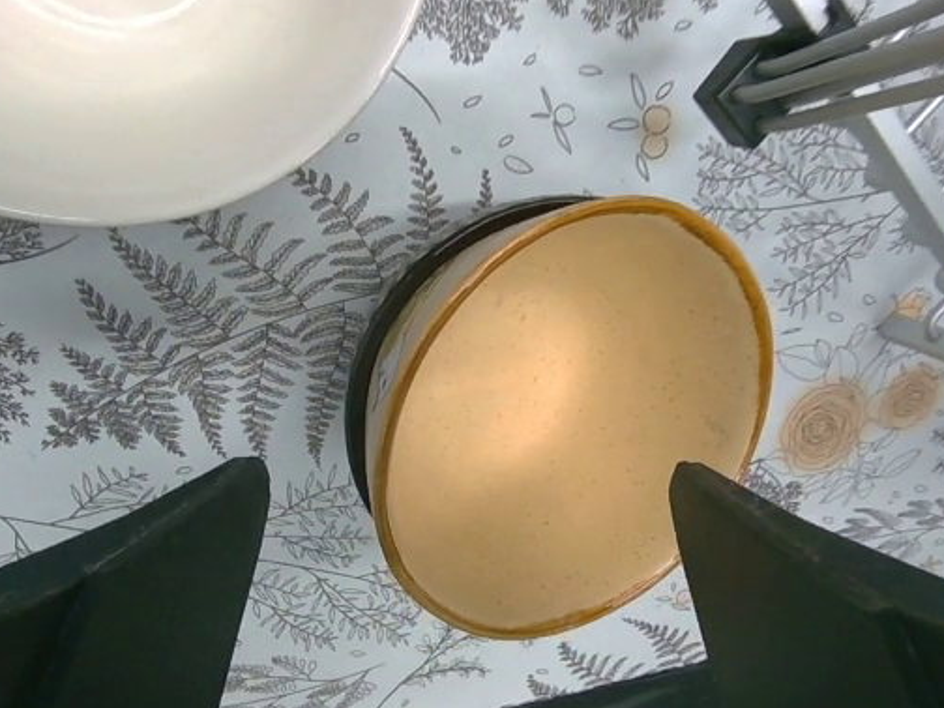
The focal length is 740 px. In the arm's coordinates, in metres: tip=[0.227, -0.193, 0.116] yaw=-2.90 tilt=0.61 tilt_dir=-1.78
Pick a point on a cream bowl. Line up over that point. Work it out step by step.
Cream bowl: at (87, 77)
Going straight down, the gripper lands at: (408, 385)
Gap right in the image ≈ -0.068 m
Gap up in the image ≈ 0.078 m
Image right, in the arm's axes = (cos(yaw), sin(yaw)) = (cos(-2.90), sin(-2.90)) = (-0.971, -0.239)
Image up, in the arm's axes = (-sin(yaw), cos(yaw)) = (0.239, -0.971)
Move = gap right * image right + gap up * image up = -0.068 * (-0.971, -0.239) + 0.078 * (0.239, -0.971) = (0.085, -0.059) m
Target = tip + move = (0.227, -0.193) + (0.085, -0.059) = (0.312, -0.252) m
Distance to move = sqrt(0.085^2 + (-0.059)^2) = 0.103 m
Lined up already (within 0.02 m)? 0.103 >= 0.02, so no
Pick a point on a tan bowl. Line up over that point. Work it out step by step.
Tan bowl: at (587, 353)
Going straight down, the gripper lands at: (408, 385)
Gap right in the image ≈ 0.056 m
Gap up in the image ≈ 0.003 m
Image right, in the arm's axes = (cos(yaw), sin(yaw)) = (cos(-2.90), sin(-2.90)) = (-0.971, -0.239)
Image up, in the arm's axes = (-sin(yaw), cos(yaw)) = (0.239, -0.971)
Move = gap right * image right + gap up * image up = 0.056 * (-0.971, -0.239) + 0.003 * (0.239, -0.971) = (-0.054, -0.016) m
Target = tip + move = (0.227, -0.193) + (-0.054, -0.016) = (0.173, -0.209) m
Distance to move = sqrt((-0.054)^2 + (-0.016)^2) = 0.056 m
Lined up already (within 0.02 m)? 0.056 >= 0.02, so no
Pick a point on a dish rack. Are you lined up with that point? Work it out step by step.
Dish rack: at (819, 72)
Going straight down, the gripper lands at: (408, 385)
Gap right in the image ≈ 0.084 m
Gap up in the image ≈ 0.079 m
Image right, in the arm's axes = (cos(yaw), sin(yaw)) = (cos(-2.90), sin(-2.90)) = (-0.971, -0.239)
Image up, in the arm's axes = (-sin(yaw), cos(yaw)) = (0.239, -0.971)
Move = gap right * image right + gap up * image up = 0.084 * (-0.971, -0.239) + 0.079 * (0.239, -0.971) = (-0.063, -0.097) m
Target = tip + move = (0.227, -0.193) + (-0.063, -0.097) = (0.164, -0.290) m
Distance to move = sqrt((-0.063)^2 + (-0.097)^2) = 0.116 m
Lined up (within 0.02 m)? 0.116 >= 0.02, so no
